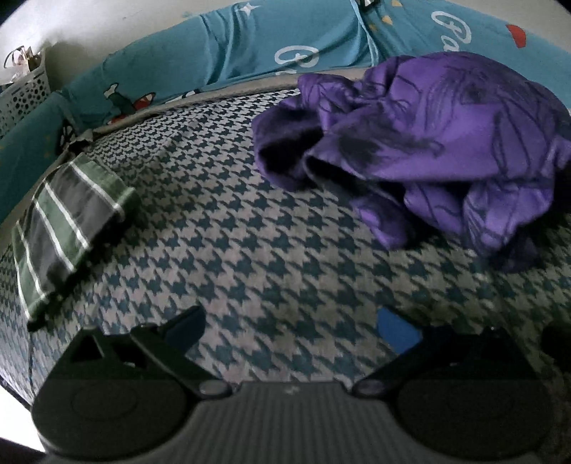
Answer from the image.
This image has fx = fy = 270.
which of pixel (443,174) and pixel (134,141) does the camera see from farther away -> Pixel (134,141)
What is the distance between the camera and pixel (230,55)? -> 37 centimeters
Looking at this photo, what's the depth of pixel (220,171)? -> 27 centimeters
How far does the camera sit from pixel (475,280)? -> 15 centimeters
I wonder if pixel (467,325) is further away from the camera than pixel (156,164). True or false? -> False
Can you measure pixel (220,171) to pixel (443,174)? -> 22 centimeters
Distance of pixel (156,164) relative to pixel (475,280)? -> 36 centimeters
